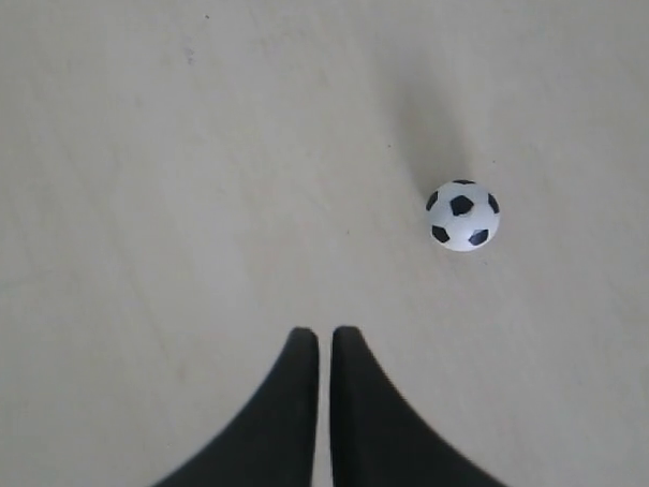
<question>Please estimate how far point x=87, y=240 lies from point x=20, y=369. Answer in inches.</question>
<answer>3.2</answer>
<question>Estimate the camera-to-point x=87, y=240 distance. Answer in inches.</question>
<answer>11.9</answer>
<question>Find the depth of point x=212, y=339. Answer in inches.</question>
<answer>11.5</answer>
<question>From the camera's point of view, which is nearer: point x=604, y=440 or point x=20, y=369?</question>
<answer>point x=604, y=440</answer>
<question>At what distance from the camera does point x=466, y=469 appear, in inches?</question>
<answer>2.7</answer>
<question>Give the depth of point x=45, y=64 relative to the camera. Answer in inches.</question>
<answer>12.1</answer>
